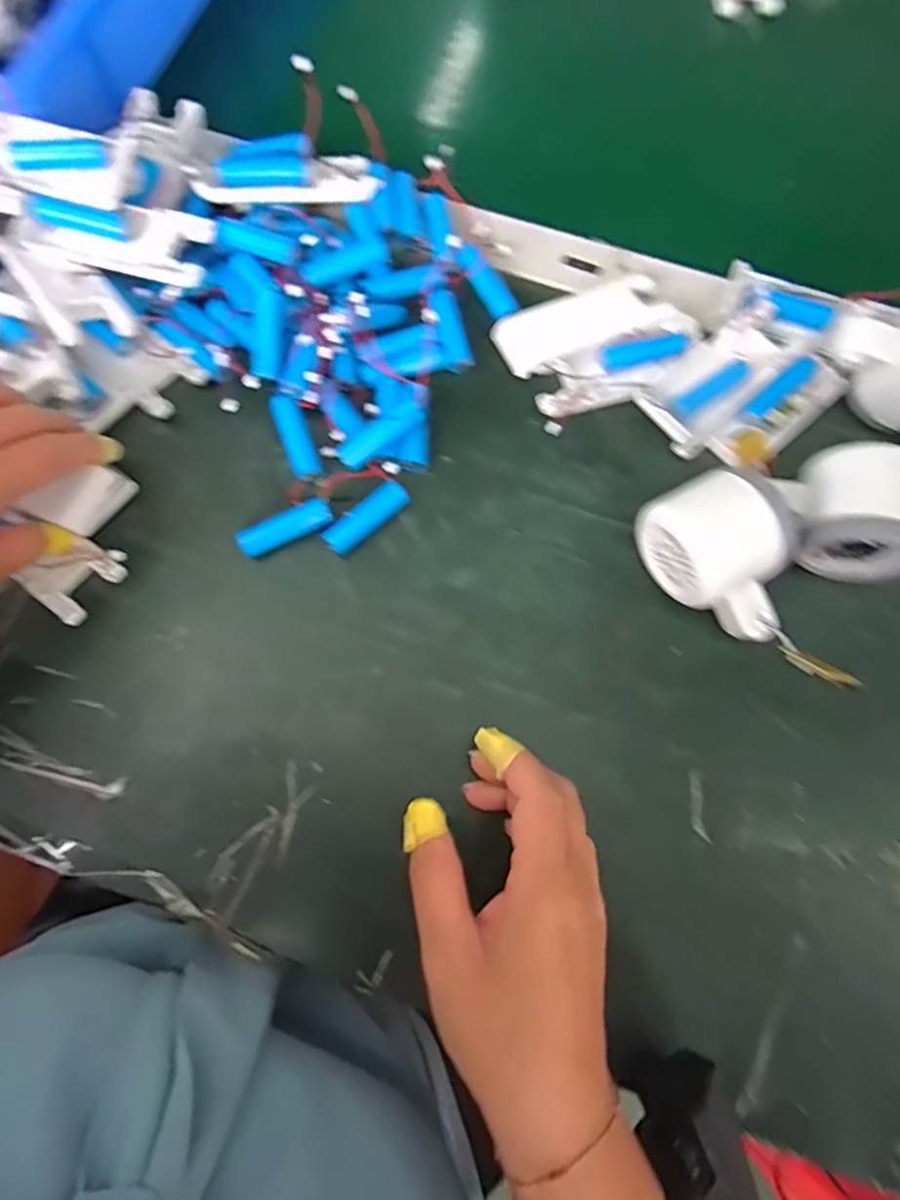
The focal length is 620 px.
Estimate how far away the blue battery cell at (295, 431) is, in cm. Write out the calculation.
Opposite edges: (278, 392), (310, 479)
Actual size ≈ 5.3 cm
Apparent size = sqrt((310 - 278)^2 + (479 - 392)^2) = 93 px
Distance from the camera = focal length * actual size / apparent size = 620 * 5.3 / 93 = 35.3 cm
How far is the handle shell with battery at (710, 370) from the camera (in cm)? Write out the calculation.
Opposite edges: (670, 449), (800, 329)
Actual size ≈ 10.3 cm
Apparent size = sqrt((800 - 670)^2 + (449 - 329)^2) = 177 px
Distance from the camera = focal length * actual size / apparent size = 620 * 10.3 / 177 = 36.1 cm
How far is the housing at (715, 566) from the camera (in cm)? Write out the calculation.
Opposite edges: (731, 470), (731, 636)
Actual size ≈ 8.6 cm
Apparent size = 636 - 470 = 166 px
Distance from the camera = focal length * actual size / apparent size = 620 * 8.6 / 166 = 32.1 cm
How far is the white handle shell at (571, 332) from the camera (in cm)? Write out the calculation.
Opposite edges: (499, 354), (656, 291)
Actual size ≈ 10.2 cm
Apparent size = sqrt((656 - 499)^2 + (354 - 291)^2) = 169 px
Distance from the camera = focal length * actual size / apparent size = 620 * 10.2 / 169 = 37.4 cm
